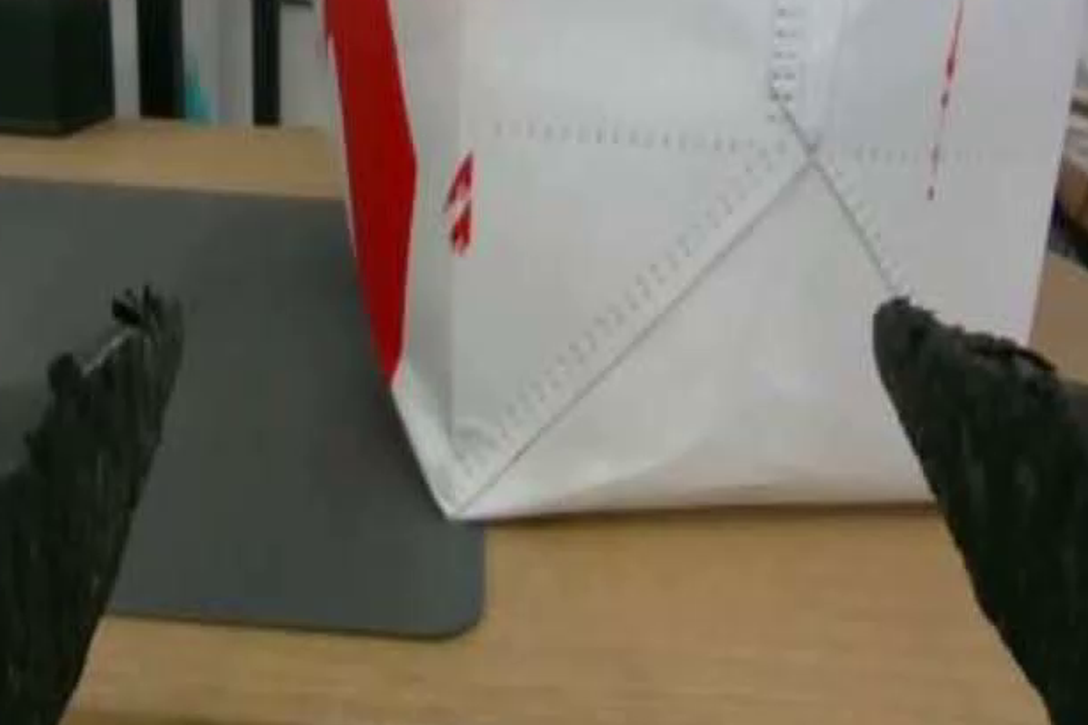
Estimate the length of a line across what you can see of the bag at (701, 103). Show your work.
Physical size ≈ 21.3 cm
Endpoints: (342, 103), (1065, 103)
Size in the image = 1065 − 342 = 723 px
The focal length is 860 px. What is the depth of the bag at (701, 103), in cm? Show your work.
Distance from the camera = focal length × physical size ÷ size in the image = 860 × 21.3 ÷ 723 = 25.3 cm
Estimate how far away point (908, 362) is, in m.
0.121
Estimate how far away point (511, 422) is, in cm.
25.2
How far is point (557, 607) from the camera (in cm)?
22.8
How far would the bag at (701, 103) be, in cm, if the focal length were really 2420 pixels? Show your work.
Distance from the camera = focal length × physical size ÷ size in the image = 2420 × 21.3 ÷ 723 = 71.3 cm
